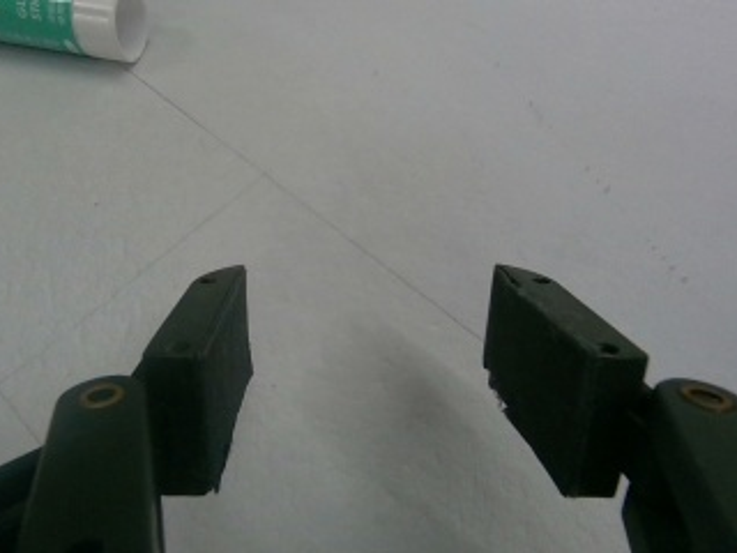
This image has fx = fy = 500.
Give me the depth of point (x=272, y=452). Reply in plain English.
Roughly 0.116 metres from the viewpoint.
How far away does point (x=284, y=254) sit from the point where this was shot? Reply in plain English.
It's roughly 0.142 metres from the lens.
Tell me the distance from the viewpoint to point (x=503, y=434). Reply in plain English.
It's 0.125 metres away.
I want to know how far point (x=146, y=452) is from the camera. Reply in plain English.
The depth is 0.055 metres.
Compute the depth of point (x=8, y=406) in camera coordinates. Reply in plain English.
0.113 metres from the camera.
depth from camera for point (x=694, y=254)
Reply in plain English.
0.158 metres from the camera.
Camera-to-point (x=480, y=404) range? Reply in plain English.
0.128 metres.
